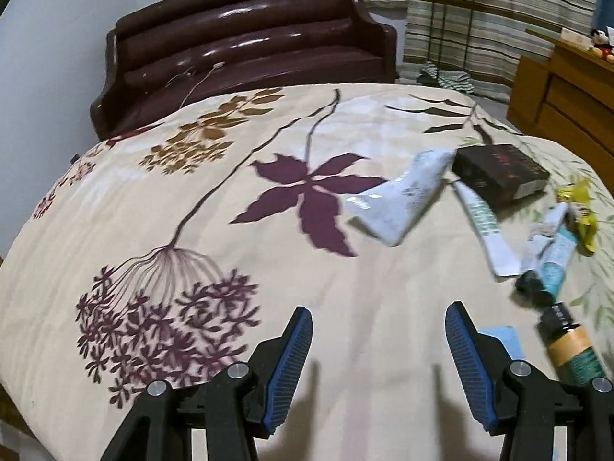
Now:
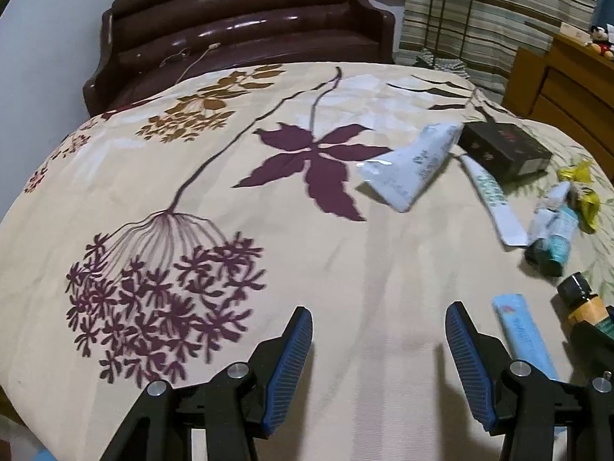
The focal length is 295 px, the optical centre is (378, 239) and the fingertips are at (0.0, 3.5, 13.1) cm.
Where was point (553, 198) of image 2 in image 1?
[549, 223]
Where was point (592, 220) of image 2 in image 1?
[590, 242]
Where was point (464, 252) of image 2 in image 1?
[453, 284]
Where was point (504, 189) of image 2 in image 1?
[498, 216]
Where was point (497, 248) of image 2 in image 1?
[488, 279]
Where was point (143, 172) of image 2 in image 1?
[144, 205]
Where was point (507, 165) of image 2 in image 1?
[501, 191]
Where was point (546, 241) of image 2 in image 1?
[538, 271]
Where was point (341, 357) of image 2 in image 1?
[332, 390]
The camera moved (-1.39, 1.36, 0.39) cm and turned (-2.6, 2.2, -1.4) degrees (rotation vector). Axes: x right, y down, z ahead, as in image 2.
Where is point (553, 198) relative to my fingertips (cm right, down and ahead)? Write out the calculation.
Match in image 1: (549, 223)
Lens distortion: too large to triangulate
Depth: about 20.2 cm
Right of the camera: about 13.9 cm
Down from the camera: about -3.2 cm
Offset = (right, down, depth) - fingertips = (13.9, -3.2, 20.2) - (0.0, 3.5, 13.1) = (13.9, -6.7, 7.1) cm
Between the fingers? no
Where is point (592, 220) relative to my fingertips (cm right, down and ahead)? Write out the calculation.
Match in image 1: (590, 242)
Lens distortion: too large to triangulate
Depth: about 20.1 cm
Right of the camera: about 18.2 cm
Down from the camera: about -1.6 cm
Offset = (right, down, depth) - fingertips = (18.2, -1.6, 20.1) - (0.0, 3.5, 13.1) = (18.2, -5.1, 7.0) cm
Between the fingers? no
